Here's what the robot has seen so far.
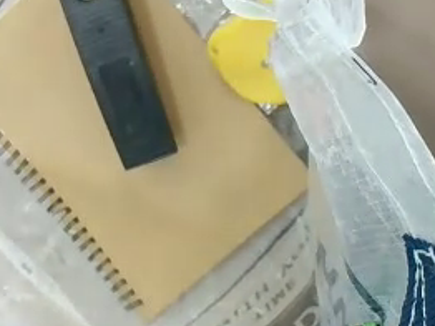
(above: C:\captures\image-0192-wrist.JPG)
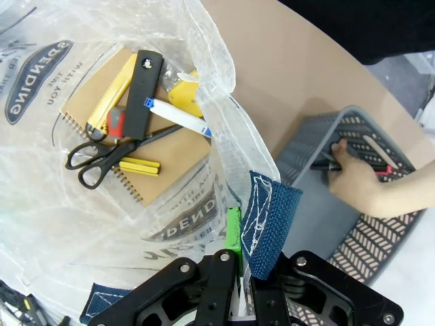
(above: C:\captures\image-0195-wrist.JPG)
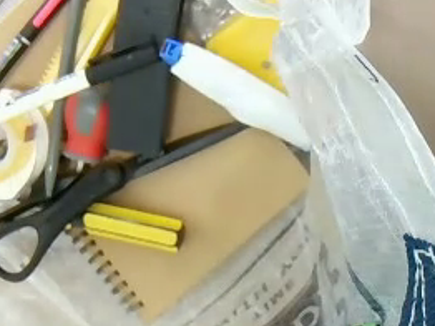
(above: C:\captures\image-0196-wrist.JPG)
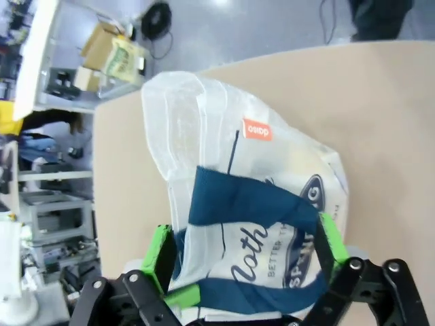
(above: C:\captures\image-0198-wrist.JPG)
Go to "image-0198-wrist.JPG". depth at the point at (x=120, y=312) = 0.091 m
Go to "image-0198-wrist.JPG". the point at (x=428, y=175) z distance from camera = 0.243 m
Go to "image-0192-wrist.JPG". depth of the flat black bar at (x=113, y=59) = 0.249 m
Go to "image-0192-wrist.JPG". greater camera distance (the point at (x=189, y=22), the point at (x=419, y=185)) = the point at (x=189, y=22)
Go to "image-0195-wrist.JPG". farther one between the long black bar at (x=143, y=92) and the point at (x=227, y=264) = the long black bar at (x=143, y=92)
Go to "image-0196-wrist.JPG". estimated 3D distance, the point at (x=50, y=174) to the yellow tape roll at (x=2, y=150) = 0.026 m
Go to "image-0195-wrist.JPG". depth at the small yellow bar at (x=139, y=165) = 0.266 m
